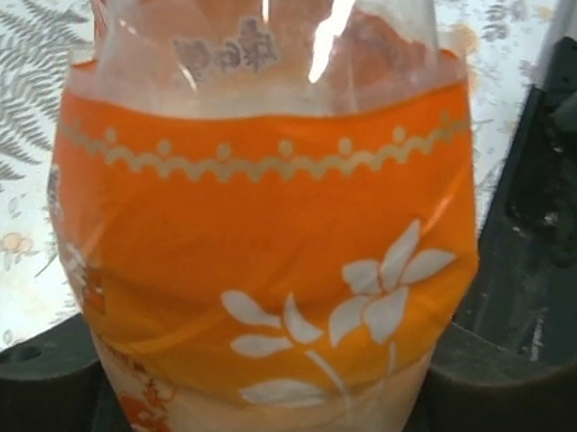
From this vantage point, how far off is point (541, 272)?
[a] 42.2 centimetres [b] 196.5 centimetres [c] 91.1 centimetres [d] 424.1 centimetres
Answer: a
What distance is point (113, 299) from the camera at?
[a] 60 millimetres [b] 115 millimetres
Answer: a
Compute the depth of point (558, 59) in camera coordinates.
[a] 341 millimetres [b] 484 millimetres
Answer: b
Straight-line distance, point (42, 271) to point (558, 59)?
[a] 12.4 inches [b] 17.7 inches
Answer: b
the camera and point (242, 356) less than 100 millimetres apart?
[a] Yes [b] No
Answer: a
